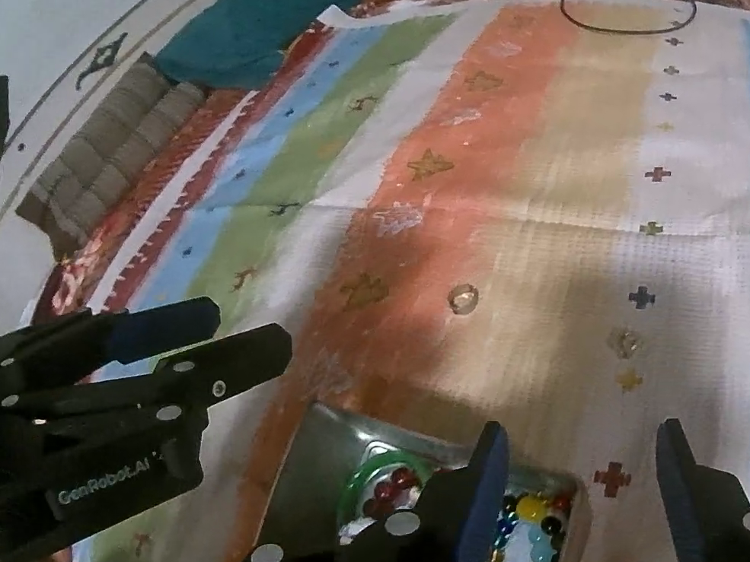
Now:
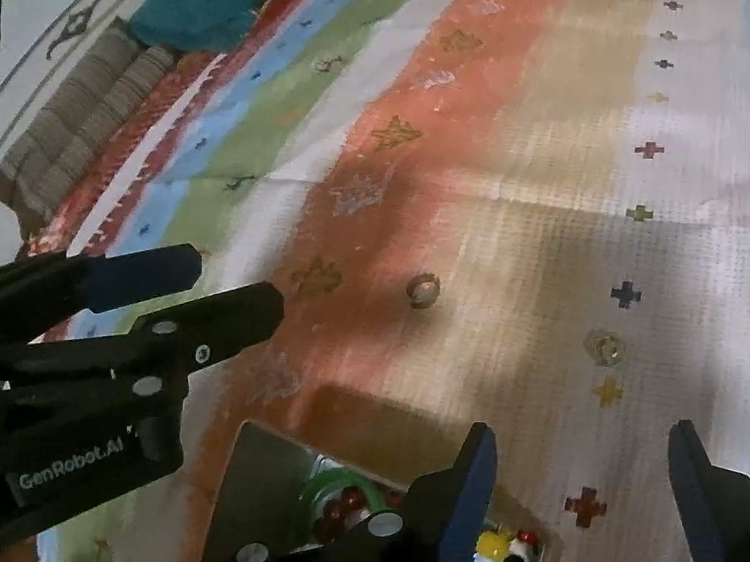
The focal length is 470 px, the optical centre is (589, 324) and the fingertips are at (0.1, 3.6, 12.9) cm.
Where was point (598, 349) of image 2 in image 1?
[619, 344]
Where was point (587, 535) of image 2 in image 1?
[614, 504]
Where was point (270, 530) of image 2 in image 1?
[319, 514]
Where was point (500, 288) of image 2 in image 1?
[531, 296]
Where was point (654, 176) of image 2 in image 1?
[663, 196]
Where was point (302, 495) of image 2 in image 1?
[352, 482]
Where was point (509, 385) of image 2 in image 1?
[543, 376]
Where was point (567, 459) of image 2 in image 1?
[595, 438]
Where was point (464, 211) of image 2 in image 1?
[497, 232]
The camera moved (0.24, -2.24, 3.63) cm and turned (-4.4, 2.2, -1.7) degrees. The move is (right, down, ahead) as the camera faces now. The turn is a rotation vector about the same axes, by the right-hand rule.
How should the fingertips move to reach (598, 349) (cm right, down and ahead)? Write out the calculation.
Same point in image 1: (619, 344)
Lens distortion: small
Corrected for the turn = (619, 344) rotated by (4.4, -2.2, 1.7) degrees = (601, 308)
Shift in y = 308 − 349 = -41 px
Pixels from centre = 308 − 324 = -16 px
Depth = (focal length × move down − pixels from centre × move ahead) / shift = (470 × (-2.24) − (-16) × 3.63) / (-41) = (-1052.8 − (-58.08)) / (-41) = -994.72 / (-41) = 24.3 cm
Right of the camera = (x − centre x) × depth / focal length = (598 − 589) × 24.3 / 470 = 0.5 cm
Down from the camera = (y − centre y) × depth / focal length = (349 − 324) × 24.3 / 470 = 1.3 cm
Offset = (right, down, depth) − fingertips = (0.5, 1.3, 24.3) − (0.1, 3.6, 12.9) = (0.4, -2.3, 11.4) cm
Would closing now pinch that exact spot? no
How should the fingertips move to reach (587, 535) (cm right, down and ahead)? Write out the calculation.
Same point in image 1: (614, 504)
Lens distortion: too large to triangulate
Depth ≈ 20.3 cm
Right of the camera ≈ -0.1 cm
Down from the camera ≈ 9.8 cm
Offset = (right, down, depth) − fingertips = (-0.1, 9.8, 20.3) − (0.1, 3.6, 12.9) = (-0.2, 6.2, 7.4) cm
Would closing now pinch that exact spot? no
